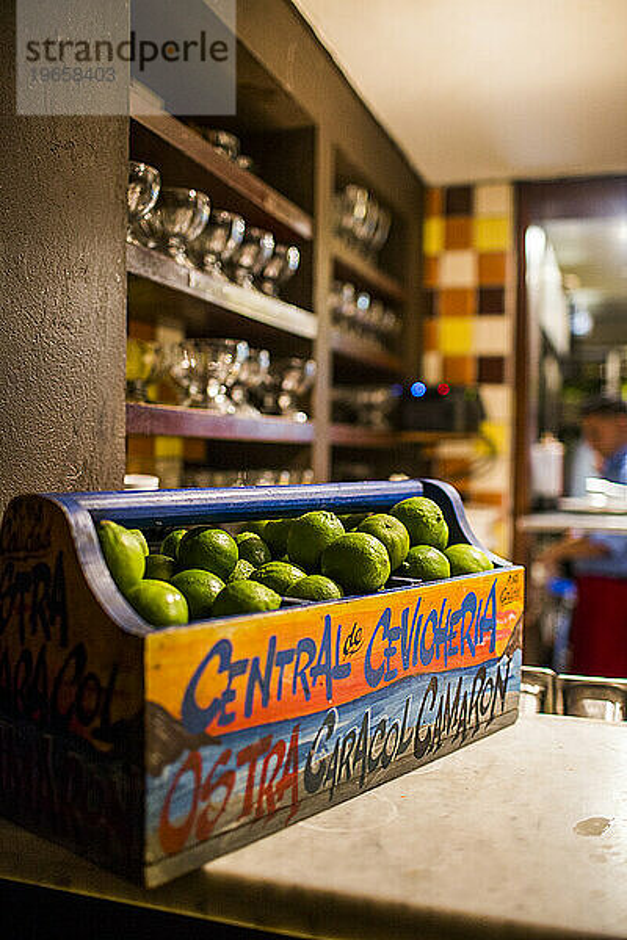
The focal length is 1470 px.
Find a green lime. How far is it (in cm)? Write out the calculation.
Position in the image: (121, 553)
Endpoints: (107, 519), (134, 583)
Apparent span = √((134 - 107)² + (583 - 519)²) = 69 px
Physical span ≈ 6.5 cm
Depth = focal length · physical span / apparent span = 1470 · 6.5 / 69 = 138.5 cm
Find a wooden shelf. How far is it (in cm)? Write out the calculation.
Position in the image: (221, 293)
Endpoints: (127, 256), (317, 331)
Apparent span = √((317 - 127)² + (331 - 256)²) = 204 px
Physical span ≈ 31.9 cm
Depth = focal length · physical span / apparent span = 1470 · 31.9 / 204 = 229.9 cm
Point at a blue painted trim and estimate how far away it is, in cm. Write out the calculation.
Position in the image: (239, 502)
Endpoints: (47, 495), (420, 492)
Apparent span = √((420 - 47)² + (495 - 492)²) = 373 px
Physical span ≈ 38.4 cm
Depth = focal length · physical span / apparent span = 1470 · 38.4 / 373 = 151.3 cm
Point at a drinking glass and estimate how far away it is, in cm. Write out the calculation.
Position in the image: (140, 195)
Endpoints: (132, 243), (146, 163)
Apparent span = √((146 - 132)² + (243 - 163)²) = 81 px
Physical span ≈ 10.8 cm
Depth = focal length · physical span / apparent span = 1470 · 10.8 / 81 = 196.0 cm
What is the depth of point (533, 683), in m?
1.75
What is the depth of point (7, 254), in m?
1.60
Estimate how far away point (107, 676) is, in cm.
128.7
